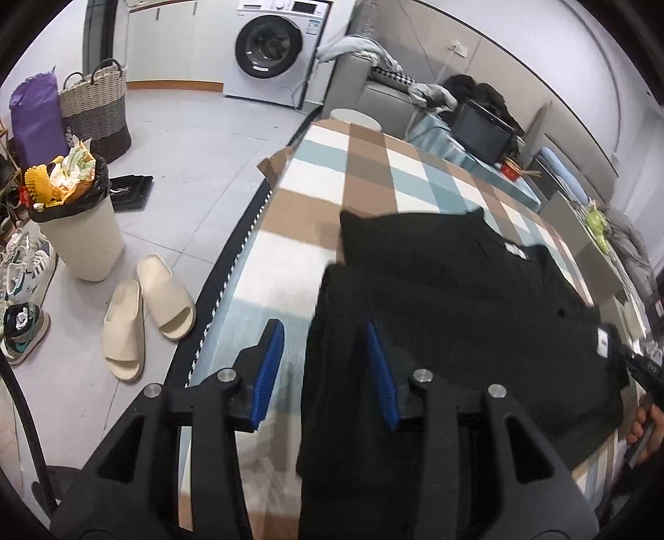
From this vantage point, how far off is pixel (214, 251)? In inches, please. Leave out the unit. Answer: 34.9
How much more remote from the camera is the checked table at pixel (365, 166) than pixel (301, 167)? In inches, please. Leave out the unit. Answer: 2.0
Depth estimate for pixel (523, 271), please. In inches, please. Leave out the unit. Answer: 12.2
